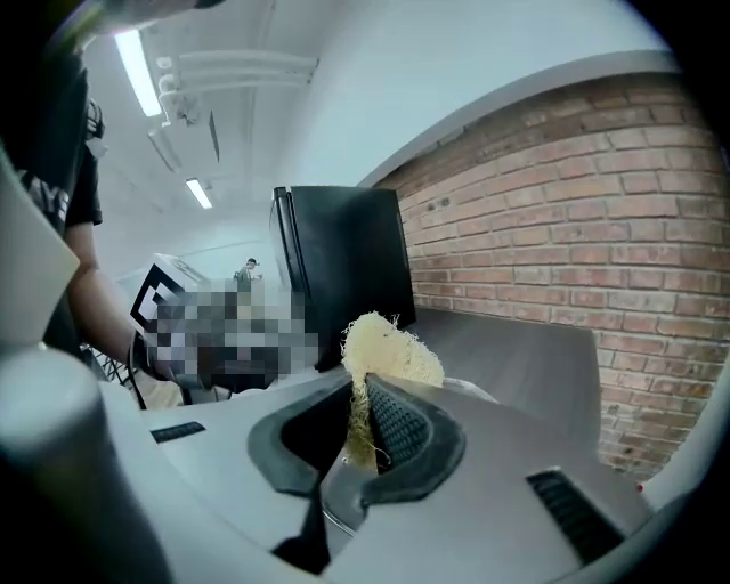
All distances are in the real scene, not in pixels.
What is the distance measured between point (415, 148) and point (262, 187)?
3.812 m

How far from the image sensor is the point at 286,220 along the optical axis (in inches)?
15.04

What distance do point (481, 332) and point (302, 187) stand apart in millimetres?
655

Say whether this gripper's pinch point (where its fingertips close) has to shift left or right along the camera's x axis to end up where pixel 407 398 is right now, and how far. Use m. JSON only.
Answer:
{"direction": "right", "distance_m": 0.029}

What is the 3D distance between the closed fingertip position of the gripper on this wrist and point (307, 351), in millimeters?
79

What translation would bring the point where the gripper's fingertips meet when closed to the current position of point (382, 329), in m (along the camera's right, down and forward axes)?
(0.021, -0.023, 0.012)

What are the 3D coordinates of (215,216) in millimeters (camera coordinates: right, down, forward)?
(-3379, -1625, 3043)

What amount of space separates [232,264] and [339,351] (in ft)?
13.610

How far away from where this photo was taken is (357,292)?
481 millimetres

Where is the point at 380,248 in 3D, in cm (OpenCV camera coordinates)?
(5.3, -11.9, 51.1)

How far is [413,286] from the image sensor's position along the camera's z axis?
0.855m

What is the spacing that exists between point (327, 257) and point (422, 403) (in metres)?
0.406

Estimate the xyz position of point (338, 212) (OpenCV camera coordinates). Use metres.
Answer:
(-0.066, -0.201, 0.439)

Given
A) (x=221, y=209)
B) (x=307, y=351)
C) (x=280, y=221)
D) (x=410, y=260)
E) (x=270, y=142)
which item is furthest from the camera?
(x=221, y=209)

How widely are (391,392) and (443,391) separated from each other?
0.028 m

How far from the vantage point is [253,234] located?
352.2cm

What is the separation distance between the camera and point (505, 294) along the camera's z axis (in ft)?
1.596

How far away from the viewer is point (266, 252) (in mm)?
3699

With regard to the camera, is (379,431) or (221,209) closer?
(379,431)

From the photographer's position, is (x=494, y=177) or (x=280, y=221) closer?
(x=280, y=221)

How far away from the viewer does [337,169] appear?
37.39 inches

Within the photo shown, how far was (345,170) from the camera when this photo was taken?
880 mm

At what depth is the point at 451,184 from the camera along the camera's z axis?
0.557m

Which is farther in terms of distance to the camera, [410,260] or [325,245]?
[410,260]

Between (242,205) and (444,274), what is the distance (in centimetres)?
452.1

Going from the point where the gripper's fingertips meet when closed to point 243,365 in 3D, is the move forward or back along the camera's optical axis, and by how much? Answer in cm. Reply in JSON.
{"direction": "forward", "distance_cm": 2.5}

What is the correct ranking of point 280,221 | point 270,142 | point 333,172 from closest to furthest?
point 280,221 → point 333,172 → point 270,142
